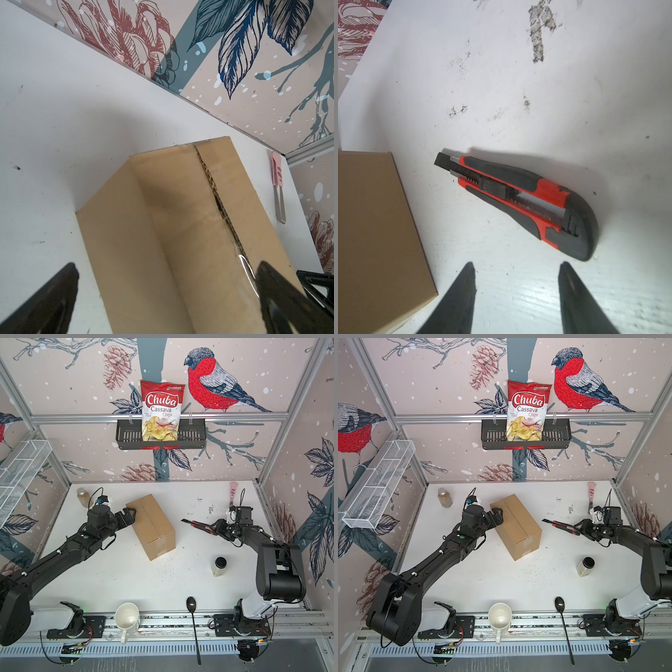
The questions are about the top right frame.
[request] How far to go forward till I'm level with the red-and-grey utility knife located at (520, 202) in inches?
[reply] Still 2.5 in.
